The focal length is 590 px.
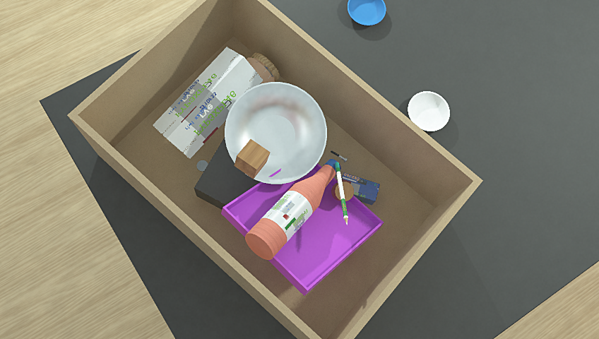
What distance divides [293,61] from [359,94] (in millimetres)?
175

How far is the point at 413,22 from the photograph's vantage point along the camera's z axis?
136.1 cm

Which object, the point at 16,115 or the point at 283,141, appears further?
the point at 16,115

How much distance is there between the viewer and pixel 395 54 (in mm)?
1333

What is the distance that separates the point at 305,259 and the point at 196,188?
259mm

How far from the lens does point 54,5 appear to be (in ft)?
7.160

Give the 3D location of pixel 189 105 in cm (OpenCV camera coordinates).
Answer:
(-20.5, -11.9, 110.2)

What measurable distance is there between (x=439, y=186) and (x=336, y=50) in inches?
15.63

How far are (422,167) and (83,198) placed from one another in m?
1.292

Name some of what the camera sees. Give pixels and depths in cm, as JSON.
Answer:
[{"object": "cube", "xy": [251, 158], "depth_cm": 105.0}, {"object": "cylinder", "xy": [346, 191], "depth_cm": 110.2}, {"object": "bowl", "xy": [429, 111], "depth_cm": 129.6}, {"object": "box", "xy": [207, 102], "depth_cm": 109.7}]

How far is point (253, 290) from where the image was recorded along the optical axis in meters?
1.012

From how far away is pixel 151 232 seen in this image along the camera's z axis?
117.4cm

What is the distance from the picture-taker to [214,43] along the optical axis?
49.29 inches

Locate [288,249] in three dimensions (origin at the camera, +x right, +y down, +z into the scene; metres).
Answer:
(-0.019, 0.141, 1.040)

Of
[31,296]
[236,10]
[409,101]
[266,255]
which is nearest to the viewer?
[266,255]

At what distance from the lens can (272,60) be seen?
1.256 m

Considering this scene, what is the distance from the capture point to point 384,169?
125.1 cm

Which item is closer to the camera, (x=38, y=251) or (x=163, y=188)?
(x=163, y=188)
